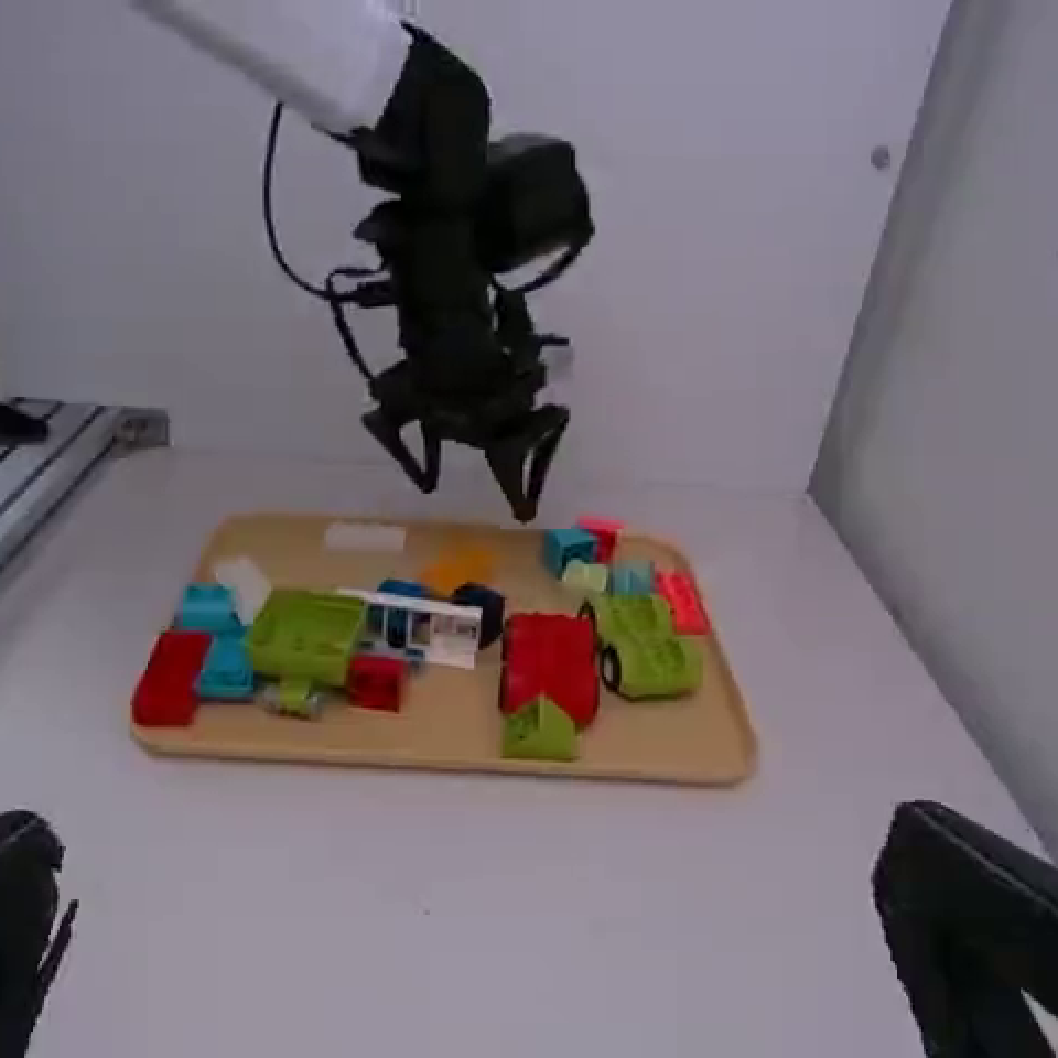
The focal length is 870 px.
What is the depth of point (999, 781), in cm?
53.3
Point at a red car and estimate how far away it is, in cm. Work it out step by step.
Position in the image: (549, 649)
Endpoints: (503, 665), (593, 672)
Span in pixels = √((593 − 503)² + (672 − 665)²) = 90 px
True span ≈ 5.7 cm
Depth = focal length × true span / span in pixels = 870 × 5.7 / 90 = 55.1 cm
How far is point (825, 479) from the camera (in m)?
0.86
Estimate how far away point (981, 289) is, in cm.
62.3
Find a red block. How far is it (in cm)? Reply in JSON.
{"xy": [164, 699], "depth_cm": 50.6}
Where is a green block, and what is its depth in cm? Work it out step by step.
Position in the image: (541, 732)
Endpoints: (505, 727), (574, 727)
Span in pixels = 574 − 505 = 69 px
True span ≈ 4.0 cm
Depth = focal length × true span / span in pixels = 870 × 4.0 / 69 = 50.4 cm
